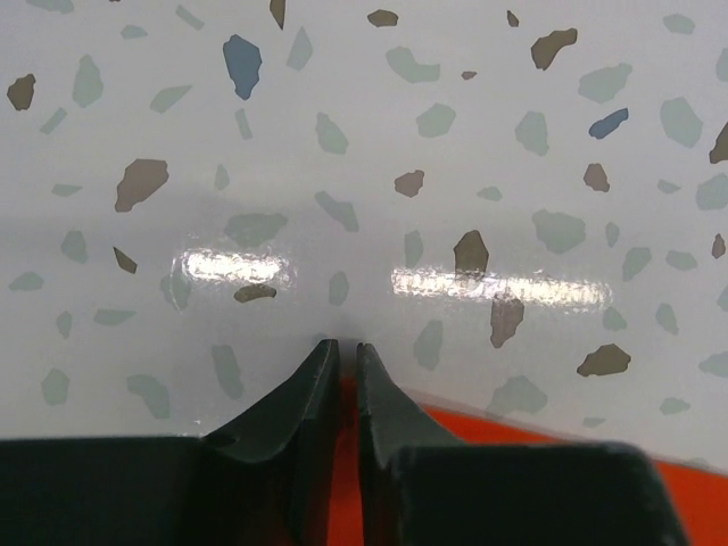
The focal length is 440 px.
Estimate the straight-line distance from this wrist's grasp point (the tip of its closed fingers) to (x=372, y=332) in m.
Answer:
0.011

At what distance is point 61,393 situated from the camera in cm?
14.8

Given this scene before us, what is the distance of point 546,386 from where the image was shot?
0.511 ft

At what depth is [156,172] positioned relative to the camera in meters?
0.149

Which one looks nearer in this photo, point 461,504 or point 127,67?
point 461,504

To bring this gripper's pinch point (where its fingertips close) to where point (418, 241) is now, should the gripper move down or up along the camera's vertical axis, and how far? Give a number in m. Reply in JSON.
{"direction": "up", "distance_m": 0.036}

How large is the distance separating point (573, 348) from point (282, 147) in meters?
0.124

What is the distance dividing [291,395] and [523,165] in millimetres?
113

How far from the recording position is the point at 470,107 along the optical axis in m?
0.154

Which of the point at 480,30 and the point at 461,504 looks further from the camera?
the point at 480,30

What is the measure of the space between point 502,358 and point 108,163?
0.151 meters

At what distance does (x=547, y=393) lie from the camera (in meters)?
0.156

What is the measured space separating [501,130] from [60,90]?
15.1cm

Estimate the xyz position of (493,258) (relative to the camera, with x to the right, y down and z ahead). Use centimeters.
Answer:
(4.2, -0.6, 15.5)

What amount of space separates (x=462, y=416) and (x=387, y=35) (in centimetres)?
13.5

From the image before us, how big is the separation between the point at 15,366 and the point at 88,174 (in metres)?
0.069

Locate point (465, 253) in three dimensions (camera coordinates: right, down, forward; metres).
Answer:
(0.033, -0.008, 0.154)

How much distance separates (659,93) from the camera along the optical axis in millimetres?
157

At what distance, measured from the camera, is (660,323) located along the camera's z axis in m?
0.157

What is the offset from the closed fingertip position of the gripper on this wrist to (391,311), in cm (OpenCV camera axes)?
(1.5, -1.3, 0.5)

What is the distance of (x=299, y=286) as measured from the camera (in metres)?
0.152

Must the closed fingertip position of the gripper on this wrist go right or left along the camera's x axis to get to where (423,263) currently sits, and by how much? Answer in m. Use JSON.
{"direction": "right", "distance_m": 0.026}

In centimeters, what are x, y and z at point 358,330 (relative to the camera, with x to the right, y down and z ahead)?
(-0.4, 1.8, 15.3)

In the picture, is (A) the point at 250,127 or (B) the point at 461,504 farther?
(A) the point at 250,127

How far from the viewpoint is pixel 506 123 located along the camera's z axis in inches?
6.08
